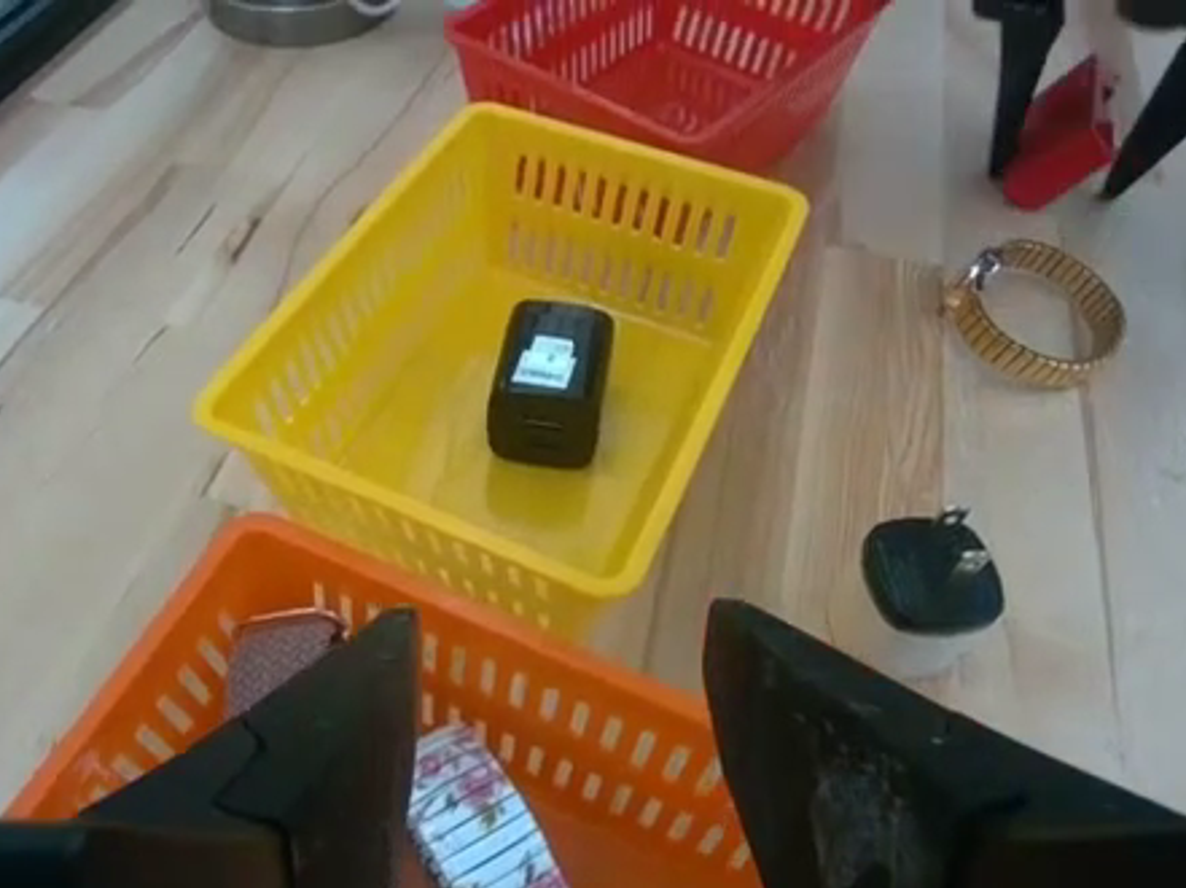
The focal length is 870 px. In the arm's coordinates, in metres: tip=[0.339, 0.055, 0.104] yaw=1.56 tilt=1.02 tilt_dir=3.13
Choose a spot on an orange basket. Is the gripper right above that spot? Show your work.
Orange basket: pixel (598, 735)
Spot straight below the gripper: (550, 837)
Gap right in the picture ≈ 0.011 m
Gap up in the picture ≈ 0.020 m
Picture right, in the arm's axes = (cos(yaw), sin(yaw)) = (cos(1.56), sin(1.56)) = (0.011, 1.000)
Picture up, in the arm's axes = (-sin(yaw), cos(yaw)) = (-1.000, 0.011)
Move = gap right × picture right + gap up × picture up = 0.011 × (0.011, 1.000) + 0.020 × (-1.000, 0.011) = (-0.020, 0.011) m
Goal = tip + move = (0.339, 0.055) + (-0.020, 0.011) = (0.319, 0.066) m
Distance to move = √((-0.020)² + 0.011²) = 0.023 m
Lined up (within 0.02 m)? 0.023 ≥ 0.02, so no
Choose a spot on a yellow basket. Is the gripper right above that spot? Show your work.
Yellow basket: pixel (536, 211)
Spot straight below the gripper: (550, 837)
Gap right in the picture ≈ 0.005 m
Gap up in the picture ≈ 0.203 m
Picture right, in the arm's axes = (cos(yaw), sin(yaw)) = (cos(1.56), sin(1.56)) = (0.011, 1.000)
Picture up, in the arm's axes = (-sin(yaw), cos(yaw)) = (-1.000, 0.011)
Move = gap right × picture right + gap up × picture up = 0.005 × (0.011, 1.000) + 0.203 × (-1.000, 0.011) = (-0.203, 0.007) m
Goal = tip + move = (0.339, 0.055) + (-0.203, 0.007) = (0.136, 0.062) m
Distance to move = √((-0.203)² + 0.007²) = 0.203 m
Lined up (within 0.02 m)? 0.203 ≥ 0.02, so no
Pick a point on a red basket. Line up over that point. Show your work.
Red basket: pixel (705, 79)
Spot straight below the gripper: (550, 837)
Gap right in the picture ≈ 0.086 m
Gap up in the picture ≈ 0.338 m
Picture right, in the arm's axes = (cos(yaw), sin(yaw)) = (cos(1.56), sin(1.56)) = (0.011, 1.000)
Picture up, in the arm's axes = (-sin(yaw), cos(yaw)) = (-1.000, 0.011)
Move = gap right × picture right + gap up × picture up = 0.086 × (0.011, 1.000) + 0.338 × (-1.000, 0.011) = (-0.337, 0.090) m
Goal = tip + move = (0.339, 0.055) + (-0.337, 0.090) = (0.002, 0.145) m
Distance to move = √((-0.337)² + 0.090²) = 0.349 m
Lined up before moving (within 0.02 m)? 0.349 ≥ 0.02, so no
